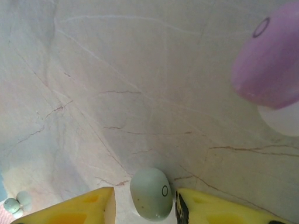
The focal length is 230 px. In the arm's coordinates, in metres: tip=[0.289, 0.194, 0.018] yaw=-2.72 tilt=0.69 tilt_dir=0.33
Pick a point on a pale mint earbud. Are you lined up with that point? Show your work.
Pale mint earbud: pixel (151, 193)
Spot straight below the gripper: (145, 199)
Gap right in the picture: about 0.004 m
Gap up in the picture: about 0.007 m
Picture right, in the arm's axes = (cos(yaw), sin(yaw)) = (cos(-2.72), sin(-2.72)) = (-0.912, -0.409)
Picture up, in the arm's axes = (-sin(yaw), cos(yaw)) = (0.409, -0.912)
Move = gap right * picture right + gap up * picture up = 0.004 * (-0.912, -0.409) + 0.007 * (0.409, -0.912) = (-0.001, -0.008) m
New position = tip + move = (0.289, 0.194) + (-0.001, -0.008) = (0.288, 0.186) m
Length of the move = sqrt((-0.001)^2 + (-0.008)^2) = 0.008 m
Lined up (within 0.02 m)? 0.008 < 0.02, so yes
